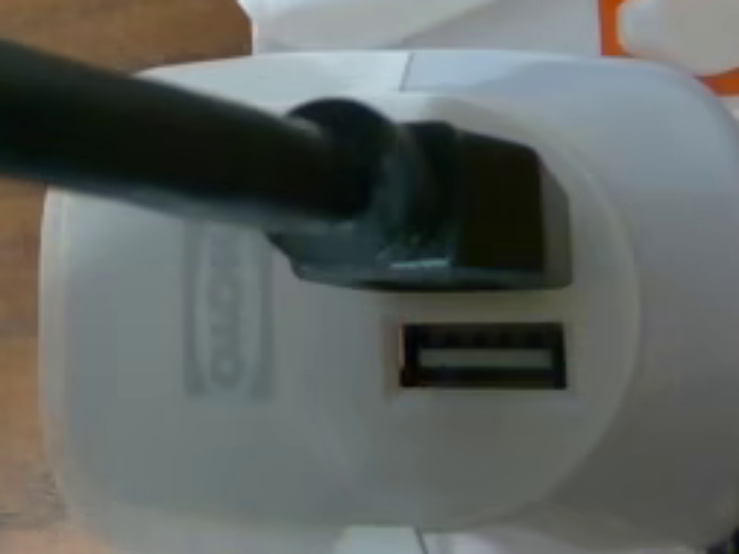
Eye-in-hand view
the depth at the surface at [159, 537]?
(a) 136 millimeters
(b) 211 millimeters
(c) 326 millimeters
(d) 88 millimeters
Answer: (d) 88 millimeters
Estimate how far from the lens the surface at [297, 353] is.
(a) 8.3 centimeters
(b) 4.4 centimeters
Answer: (a) 8.3 centimeters
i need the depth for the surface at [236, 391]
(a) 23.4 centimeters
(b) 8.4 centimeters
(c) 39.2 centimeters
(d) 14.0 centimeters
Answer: (b) 8.4 centimeters
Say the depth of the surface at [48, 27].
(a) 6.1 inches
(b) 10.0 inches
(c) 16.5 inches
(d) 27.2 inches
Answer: (a) 6.1 inches
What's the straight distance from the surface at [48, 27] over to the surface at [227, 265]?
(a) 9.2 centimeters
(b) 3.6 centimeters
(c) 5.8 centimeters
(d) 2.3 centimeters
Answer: (a) 9.2 centimeters
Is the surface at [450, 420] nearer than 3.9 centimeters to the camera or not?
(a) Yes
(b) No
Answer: (b) No
